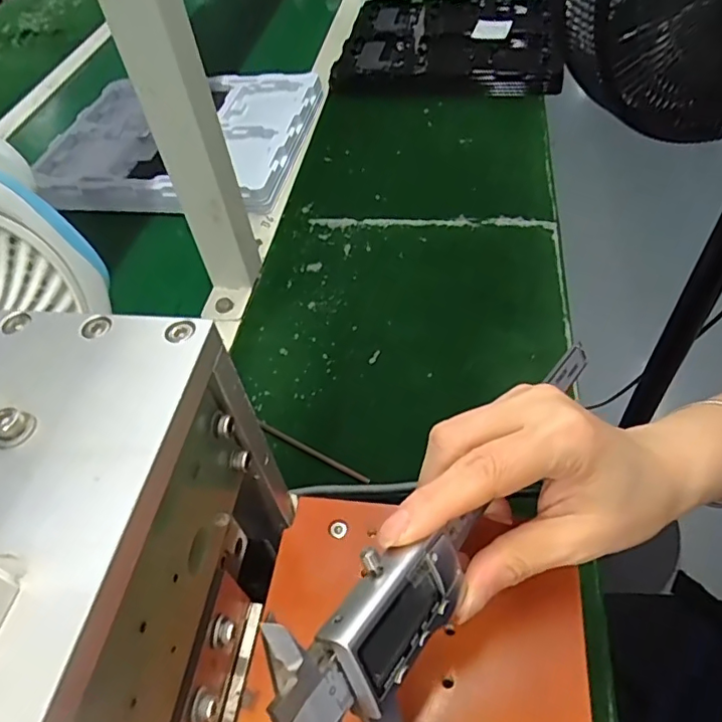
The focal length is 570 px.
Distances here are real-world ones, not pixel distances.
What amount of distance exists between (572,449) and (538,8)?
916 millimetres

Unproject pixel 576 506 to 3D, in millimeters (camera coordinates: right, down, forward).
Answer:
(84, 57, 219)

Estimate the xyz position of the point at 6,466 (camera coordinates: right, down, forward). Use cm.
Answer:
(-9.8, 2.9, 16.0)

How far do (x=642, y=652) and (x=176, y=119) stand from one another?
0.569 meters

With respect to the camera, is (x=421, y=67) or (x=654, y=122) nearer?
(x=654, y=122)

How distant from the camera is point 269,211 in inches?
24.57

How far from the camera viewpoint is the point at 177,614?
0.183 meters

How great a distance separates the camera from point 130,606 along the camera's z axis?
156 millimetres

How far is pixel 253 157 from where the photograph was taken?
66.4 centimetres

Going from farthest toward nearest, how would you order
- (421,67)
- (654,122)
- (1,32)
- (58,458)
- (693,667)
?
1. (1,32)
2. (421,67)
3. (654,122)
4. (693,667)
5. (58,458)

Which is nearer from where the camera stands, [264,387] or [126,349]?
[126,349]

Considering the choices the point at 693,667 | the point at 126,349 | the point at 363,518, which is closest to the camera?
the point at 126,349

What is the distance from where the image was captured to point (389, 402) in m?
0.456

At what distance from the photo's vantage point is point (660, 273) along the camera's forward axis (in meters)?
1.045

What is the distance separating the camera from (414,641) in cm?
17.9

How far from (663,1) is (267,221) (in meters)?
0.410

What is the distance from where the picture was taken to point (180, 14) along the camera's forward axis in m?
0.388

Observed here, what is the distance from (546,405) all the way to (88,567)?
0.163 metres

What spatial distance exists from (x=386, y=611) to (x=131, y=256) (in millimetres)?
549

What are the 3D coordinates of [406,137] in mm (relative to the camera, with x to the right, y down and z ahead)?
(57, -275, 695)

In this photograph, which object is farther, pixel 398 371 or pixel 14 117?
pixel 14 117

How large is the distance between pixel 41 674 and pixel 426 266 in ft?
1.563

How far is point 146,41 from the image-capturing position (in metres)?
0.384
